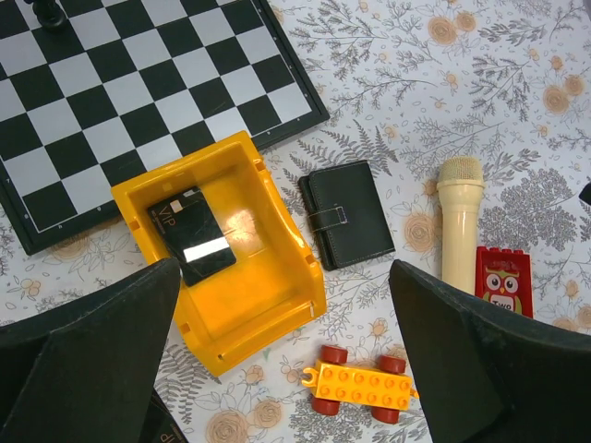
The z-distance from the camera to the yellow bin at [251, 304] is 14.2 inches.
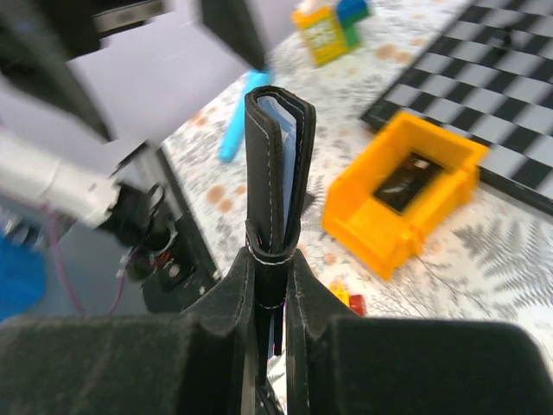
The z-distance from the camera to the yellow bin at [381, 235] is 17.8 inches.
